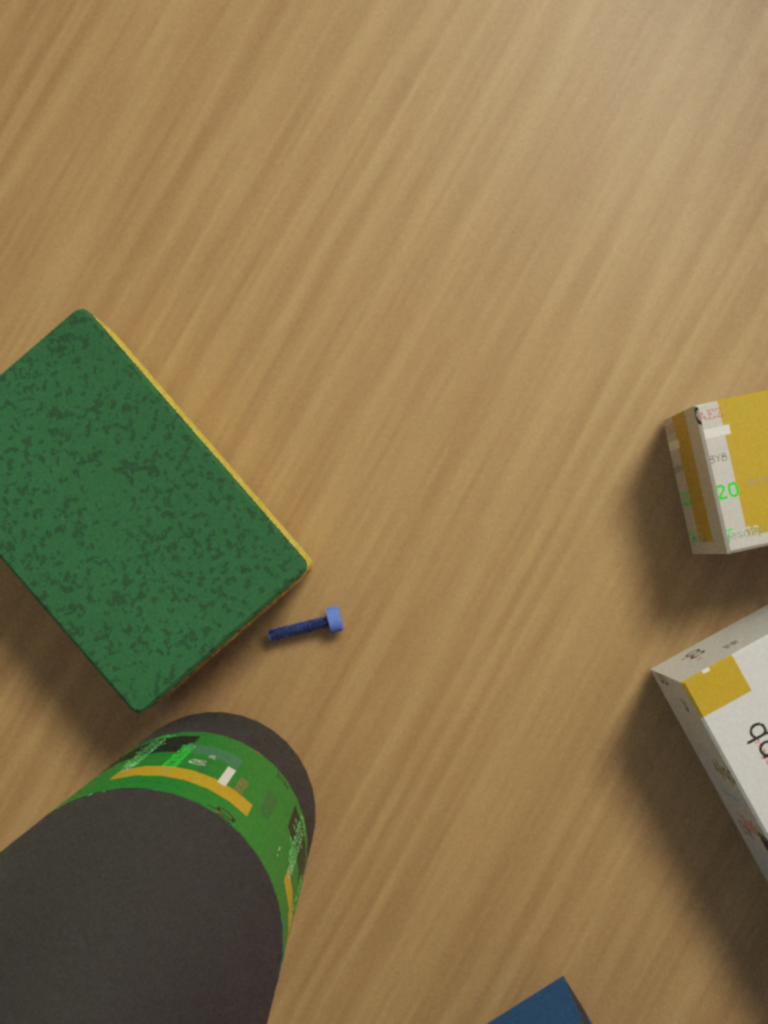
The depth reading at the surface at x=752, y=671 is 315 millimetres.
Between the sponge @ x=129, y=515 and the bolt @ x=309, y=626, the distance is 63 millimetres.
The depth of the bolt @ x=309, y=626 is 348 millimetres.
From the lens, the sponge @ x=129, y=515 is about 321 millimetres away.
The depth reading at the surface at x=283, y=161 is 358 millimetres.
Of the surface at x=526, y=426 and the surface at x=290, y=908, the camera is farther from the surface at x=526, y=426.
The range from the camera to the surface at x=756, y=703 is 315 millimetres.
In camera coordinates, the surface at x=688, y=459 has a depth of 336 millimetres.
